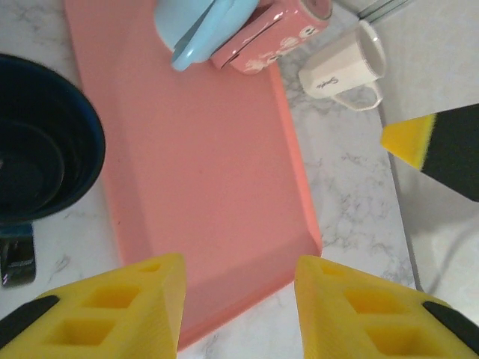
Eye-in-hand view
Question: If the pink mug near <280, 25> slid into the small white mug near <352, 63>, which way would the small white mug near <352, 63> get knocked from the camera's view, left or right?
Answer: Right

Question: Turning the picture a quarter turn clockwise, is the dark blue mug near <52, 137> then below or above the pink mug near <280, 25>?
Answer: Above

Question: Assuming identical actual sizes, which would cover fewer pixels: the small white mug near <352, 63> or the dark blue mug near <52, 137>?
Answer: The small white mug

Question: Suppose a light puff of air blows the small white mug near <352, 63> slightly toward the camera's left. Do the small white mug near <352, 63> and the dark blue mug near <52, 137> end up closer together or further apart?
Answer: Closer together

Question: Suppose the dark blue mug near <52, 137> and the small white mug near <352, 63> traded spots. Would the dark blue mug near <52, 137> then be nearer the camera than the small white mug near <352, 63>?
Answer: No

